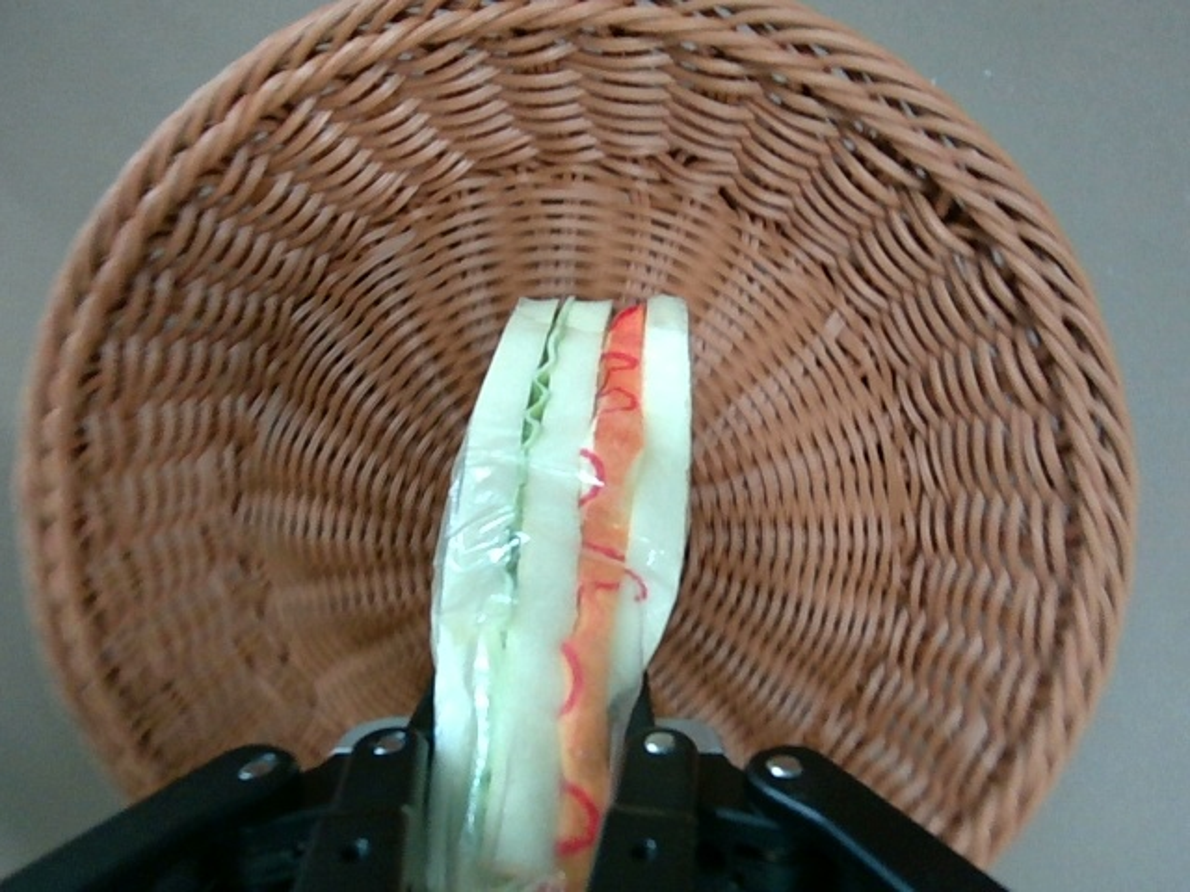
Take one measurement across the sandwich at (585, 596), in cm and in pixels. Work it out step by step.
Real size ≈ 4.9 cm
Endpoints: (433, 583), (673, 605)
Apparent size = sqrt((673 - 433)^2 + (605 - 583)^2) = 241 px
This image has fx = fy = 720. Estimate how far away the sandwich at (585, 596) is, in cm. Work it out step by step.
Depth = focal length * real size / apparent size = 720 * 4.9 / 241 = 14.6 cm
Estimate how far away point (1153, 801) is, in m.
0.246
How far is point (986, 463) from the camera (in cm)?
20.6
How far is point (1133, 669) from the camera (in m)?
0.239
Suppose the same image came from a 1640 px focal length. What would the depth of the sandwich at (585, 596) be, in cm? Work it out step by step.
Depth = focal length * real size / apparent size = 1640 * 4.9 / 241 = 33.3 cm
